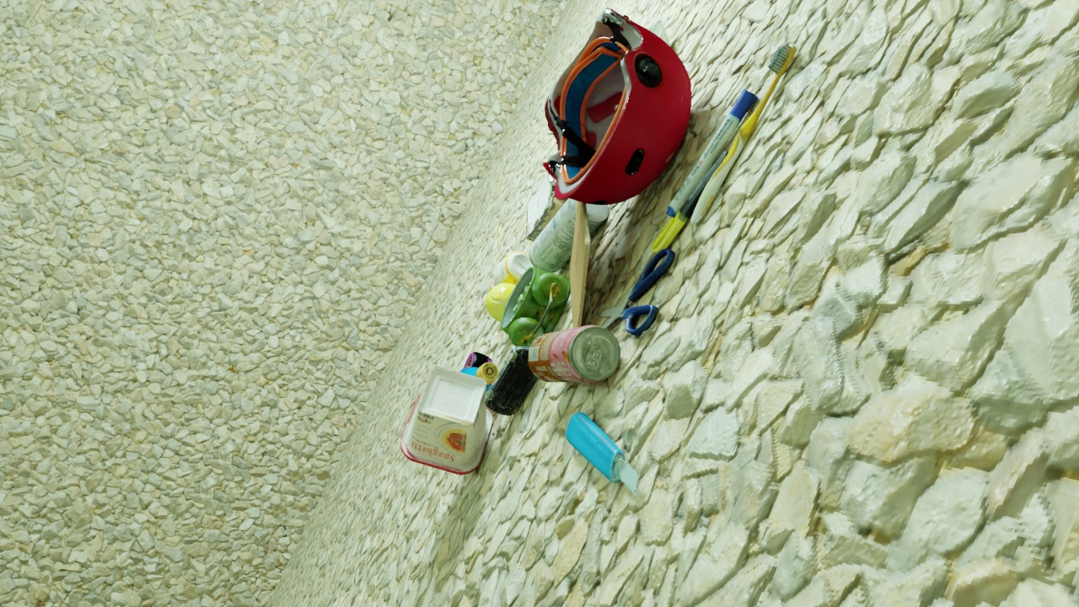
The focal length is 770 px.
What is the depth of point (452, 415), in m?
1.01
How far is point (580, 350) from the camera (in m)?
0.80
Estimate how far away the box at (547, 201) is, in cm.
129.6
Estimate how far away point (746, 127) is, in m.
0.73
